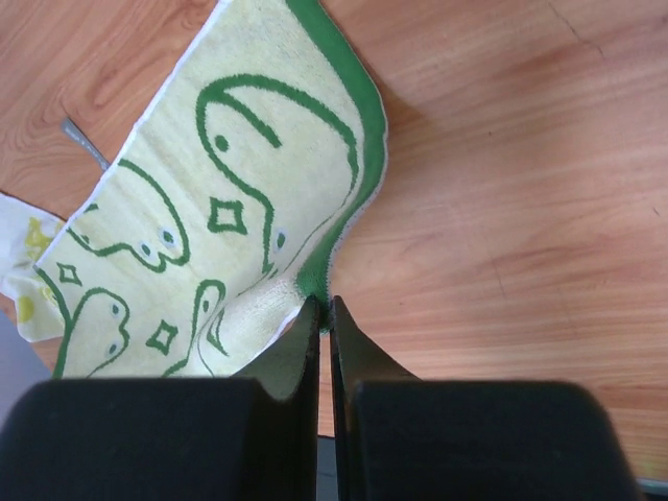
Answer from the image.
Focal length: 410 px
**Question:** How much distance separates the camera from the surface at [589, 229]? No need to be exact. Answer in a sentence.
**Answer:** The camera is separated from the surface at [589, 229] by 8 in.

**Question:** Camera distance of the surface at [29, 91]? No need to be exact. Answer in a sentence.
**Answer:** The distance from the camera to the surface at [29, 91] is 14 in.

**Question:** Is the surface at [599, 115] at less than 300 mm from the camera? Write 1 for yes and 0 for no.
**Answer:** 1

